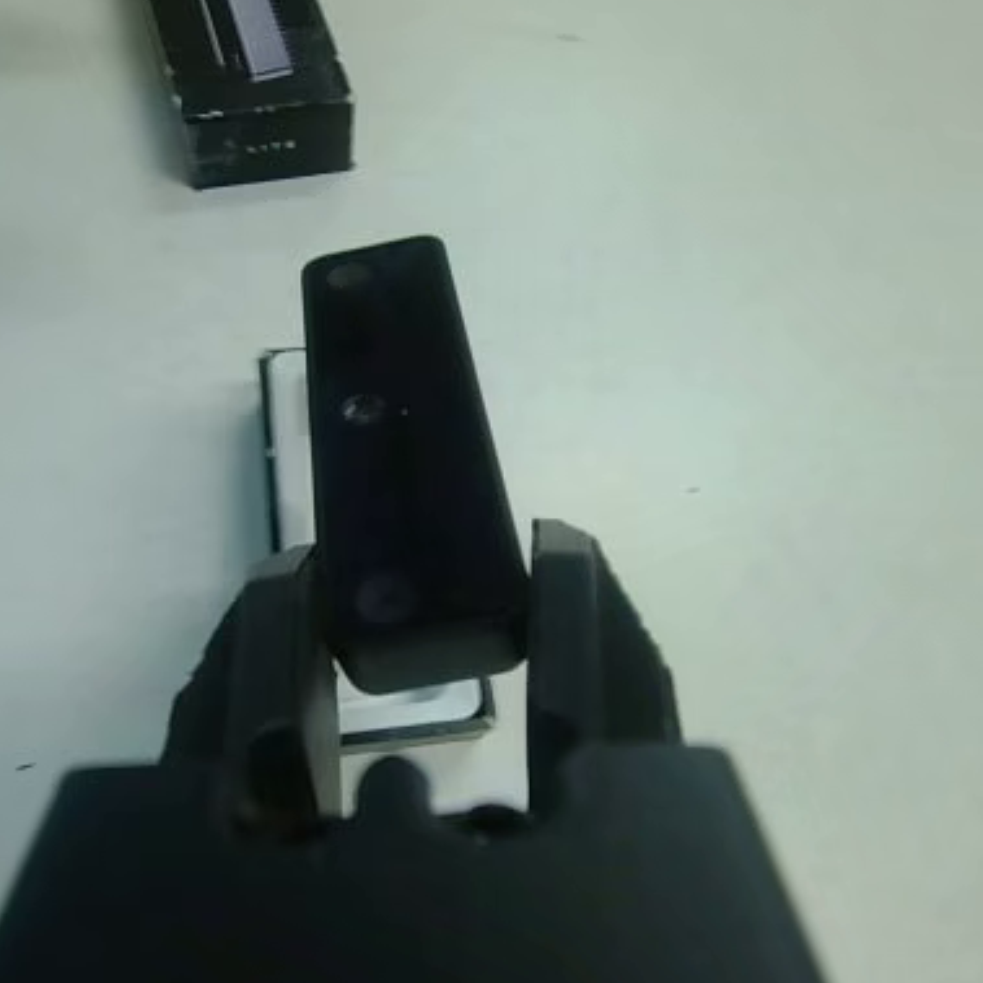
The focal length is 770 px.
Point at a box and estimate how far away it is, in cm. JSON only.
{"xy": [260, 86], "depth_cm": 23.5}
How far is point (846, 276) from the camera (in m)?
0.269
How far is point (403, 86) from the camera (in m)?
0.279
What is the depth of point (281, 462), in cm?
19.1
